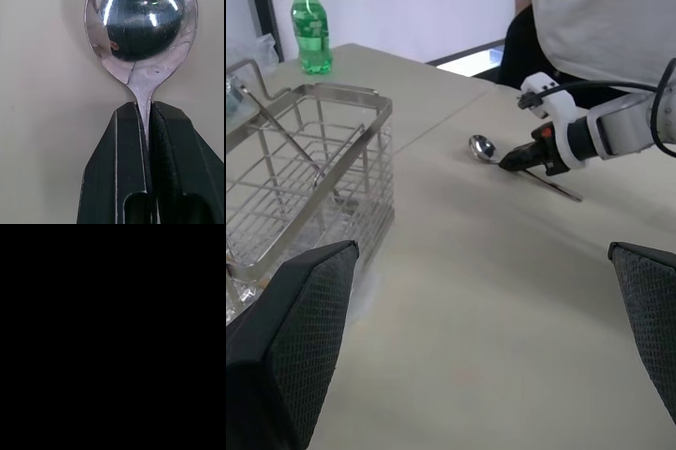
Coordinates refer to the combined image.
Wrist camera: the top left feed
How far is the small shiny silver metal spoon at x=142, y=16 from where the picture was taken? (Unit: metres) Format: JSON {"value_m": 0.098}
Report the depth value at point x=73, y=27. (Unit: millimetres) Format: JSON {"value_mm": 116}
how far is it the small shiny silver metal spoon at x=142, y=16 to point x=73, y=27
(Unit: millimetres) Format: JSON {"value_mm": 33}
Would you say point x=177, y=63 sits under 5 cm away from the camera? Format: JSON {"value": false}
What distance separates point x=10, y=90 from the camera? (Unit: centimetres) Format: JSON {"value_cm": 10.9}
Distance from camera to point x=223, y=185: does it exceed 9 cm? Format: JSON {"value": false}
